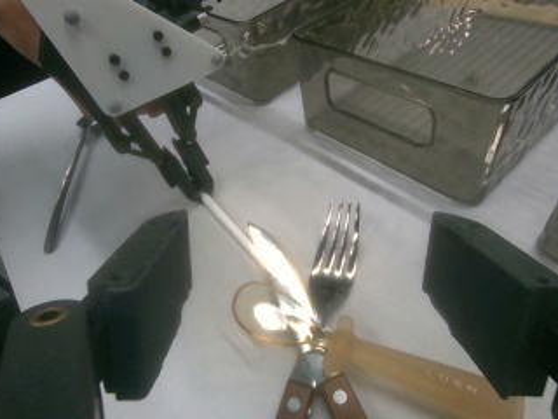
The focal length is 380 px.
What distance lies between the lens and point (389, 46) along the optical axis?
1.132 ft

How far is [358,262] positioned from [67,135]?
312mm

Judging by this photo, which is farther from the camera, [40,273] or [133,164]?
[133,164]

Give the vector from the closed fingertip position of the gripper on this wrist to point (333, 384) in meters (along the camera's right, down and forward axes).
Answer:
(0.017, 0.071, 0.054)

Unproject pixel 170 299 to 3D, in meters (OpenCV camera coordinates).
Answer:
(-0.024, 0.020, 0.084)

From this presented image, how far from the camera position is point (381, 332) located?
0.628 ft

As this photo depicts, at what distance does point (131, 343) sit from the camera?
68 millimetres

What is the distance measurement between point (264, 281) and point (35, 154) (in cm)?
27.5

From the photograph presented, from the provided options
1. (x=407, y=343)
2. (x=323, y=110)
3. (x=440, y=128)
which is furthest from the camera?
(x=323, y=110)

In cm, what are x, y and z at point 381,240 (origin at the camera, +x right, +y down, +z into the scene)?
(6.1, 1.8, 23.0)

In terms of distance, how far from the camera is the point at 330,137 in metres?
0.299

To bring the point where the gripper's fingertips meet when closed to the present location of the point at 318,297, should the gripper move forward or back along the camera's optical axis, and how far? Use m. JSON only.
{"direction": "forward", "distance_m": 0.095}

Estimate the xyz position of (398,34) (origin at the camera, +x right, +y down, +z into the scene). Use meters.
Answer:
(0.108, -0.159, 0.344)

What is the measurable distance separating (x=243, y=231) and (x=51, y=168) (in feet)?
0.676

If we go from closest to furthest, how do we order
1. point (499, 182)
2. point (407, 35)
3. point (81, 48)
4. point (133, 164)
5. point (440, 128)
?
1. point (81, 48)
2. point (440, 128)
3. point (499, 182)
4. point (133, 164)
5. point (407, 35)

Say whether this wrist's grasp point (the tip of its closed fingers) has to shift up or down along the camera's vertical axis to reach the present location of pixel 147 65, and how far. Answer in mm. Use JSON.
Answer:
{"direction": "up", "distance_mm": 71}

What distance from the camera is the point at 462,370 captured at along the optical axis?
159mm

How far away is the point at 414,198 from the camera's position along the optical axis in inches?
9.75

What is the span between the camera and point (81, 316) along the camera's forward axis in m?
0.064

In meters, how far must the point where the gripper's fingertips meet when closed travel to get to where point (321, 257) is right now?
0.115

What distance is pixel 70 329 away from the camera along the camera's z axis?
0.201ft

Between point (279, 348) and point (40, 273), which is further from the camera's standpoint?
point (40, 273)

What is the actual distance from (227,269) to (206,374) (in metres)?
0.063

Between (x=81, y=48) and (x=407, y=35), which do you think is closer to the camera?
(x=81, y=48)

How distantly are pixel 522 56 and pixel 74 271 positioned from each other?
1.319ft

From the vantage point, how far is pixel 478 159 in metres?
0.210
